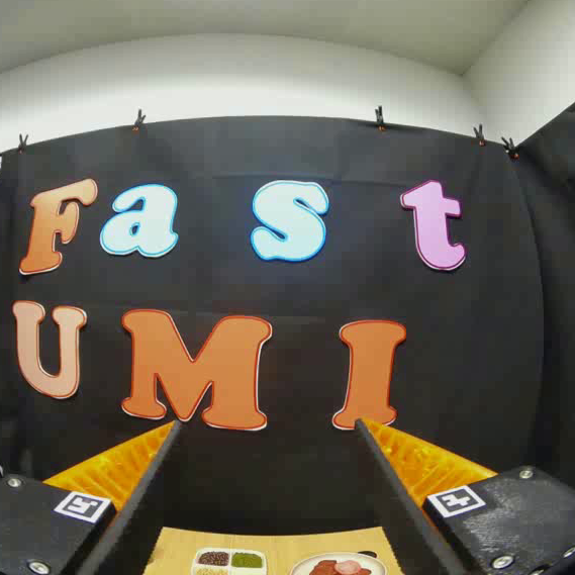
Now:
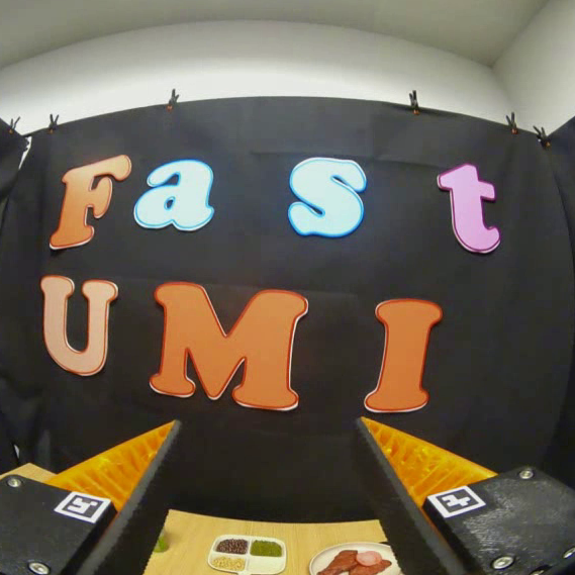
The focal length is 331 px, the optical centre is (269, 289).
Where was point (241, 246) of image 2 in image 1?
[204, 271]
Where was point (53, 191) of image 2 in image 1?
[22, 215]
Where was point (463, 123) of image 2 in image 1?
[429, 138]
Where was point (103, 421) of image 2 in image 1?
[80, 444]
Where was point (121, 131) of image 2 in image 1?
[88, 154]
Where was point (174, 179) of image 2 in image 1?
[139, 204]
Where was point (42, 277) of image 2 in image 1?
[14, 302]
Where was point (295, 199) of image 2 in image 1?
[258, 224]
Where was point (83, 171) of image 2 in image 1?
[50, 195]
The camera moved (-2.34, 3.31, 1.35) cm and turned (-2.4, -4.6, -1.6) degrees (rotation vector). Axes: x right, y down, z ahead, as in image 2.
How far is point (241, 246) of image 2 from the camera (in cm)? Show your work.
Match in image 1: (204, 271)
Lens distortion: too large to triangulate
Depth by eye ≈ 79.6 cm
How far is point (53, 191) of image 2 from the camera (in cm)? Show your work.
Match in image 1: (22, 215)
Lens distortion: too large to triangulate
Depth by eye ≈ 95.6 cm
